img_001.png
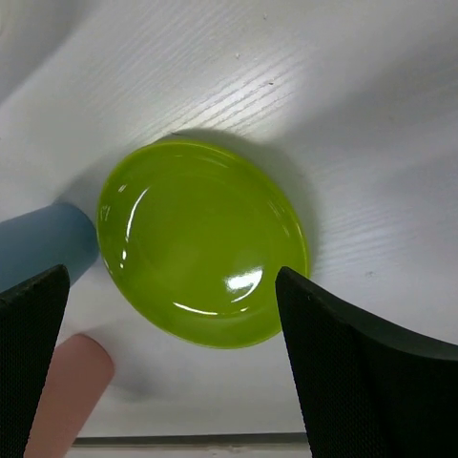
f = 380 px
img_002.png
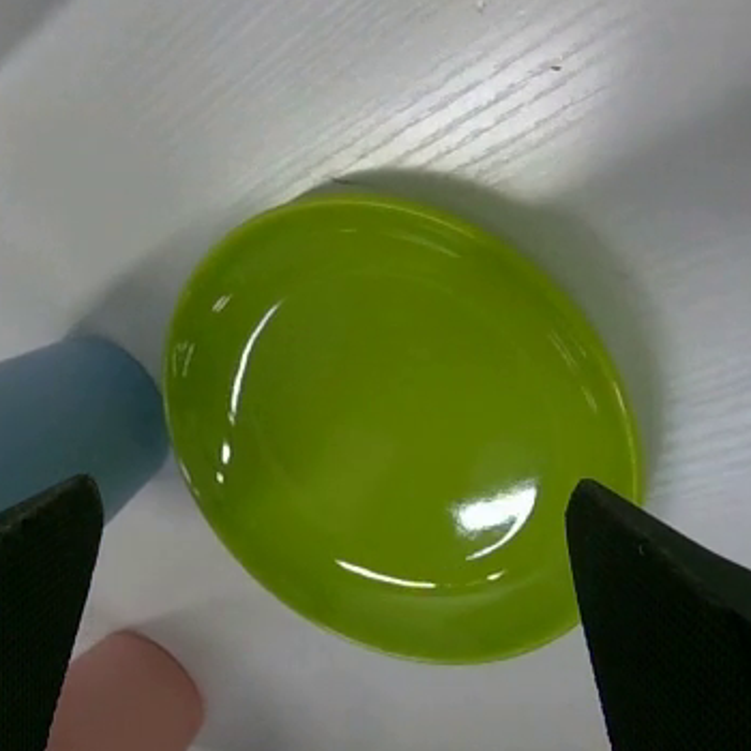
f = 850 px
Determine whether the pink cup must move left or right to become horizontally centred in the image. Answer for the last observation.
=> right
